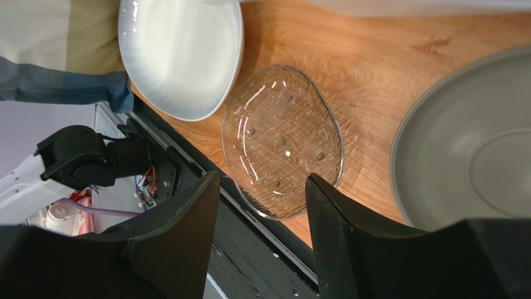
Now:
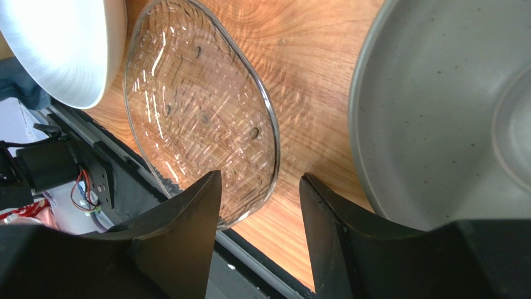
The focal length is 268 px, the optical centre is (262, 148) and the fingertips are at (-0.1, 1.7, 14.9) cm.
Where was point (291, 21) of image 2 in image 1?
[360, 94]
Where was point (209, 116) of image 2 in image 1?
[287, 141]
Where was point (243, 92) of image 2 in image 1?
[318, 129]
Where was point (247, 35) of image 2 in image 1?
[328, 95]
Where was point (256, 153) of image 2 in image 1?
[318, 171]
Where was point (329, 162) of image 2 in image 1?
[371, 181]
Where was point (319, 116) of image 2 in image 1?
[368, 151]
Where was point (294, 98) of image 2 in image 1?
[353, 138]
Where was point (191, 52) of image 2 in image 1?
[283, 98]
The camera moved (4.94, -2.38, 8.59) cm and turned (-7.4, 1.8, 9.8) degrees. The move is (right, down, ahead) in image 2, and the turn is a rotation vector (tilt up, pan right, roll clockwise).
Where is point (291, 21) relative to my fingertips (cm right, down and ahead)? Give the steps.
Same point in image 1: (360, 94)
Lens distortion: small
Without the rotation = (360, 94) rotated by (7.4, -1.8, -9.8) degrees = (340, 42)
Disparity in x = 340 - 291 = 49 px
Pixels from centre = 340 - 262 = 78 px
Depth = (focal length * move right - pixels from centre * move ahead) / disparity = (268 * 4.94 - 78 * 8.59) / 49 = (1323.92 - 670.02) / 49 = 653.9 / 49 = 13.3 cm
Right of the camera = (x - centre x) * depth / focal length = (291 - 262) * 13.3 / 268 = 1.4 cm
Down from the camera = (y - centre y) * depth / focal length = (21 - 148) * 13.3 / 268 = -6.3 cm
From the fingertips = (right, down, depth) - fingertips = (1.4, -6.3, 13.3) - (-0.1, 1.7, 14.9) = (1.5, -8.0, -1.6) cm
If I closed now, would that point be between the fingertips? no
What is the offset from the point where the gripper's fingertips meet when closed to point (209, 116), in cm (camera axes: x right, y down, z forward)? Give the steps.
Same point in image 1: (287, 141)
Lens distortion: small
Without the rotation = (287, 141) rotated by (7.4, -1.8, -9.8) degrees = (274, 103)
Disparity in x = 274 - 209 = 65 px
Pixels from centre = 274 - 262 = 12 px
Depth = (focal length * move right - pixels from centre * move ahead) / disparity = (268 * 4.94 - 12 * 8.59) / 65 = (1323.92 - 103.08) / 65 = 1220.84 / 65 = 18.8 cm
Right of the camera = (x - centre x) * depth / focal length = (209 - 262) * 18.8 / 268 = -3.7 cm
Down from the camera = (y - centre y) * depth / focal length = (116 - 148) * 18.8 / 268 = -2.2 cm
From the fingertips = (right, down, depth) - fingertips = (-3.7, -2.2, 18.8) - (-0.1, 1.7, 14.9) = (-3.6, -3.9, 3.9) cm
If I closed now, would that point be between the fingertips? no
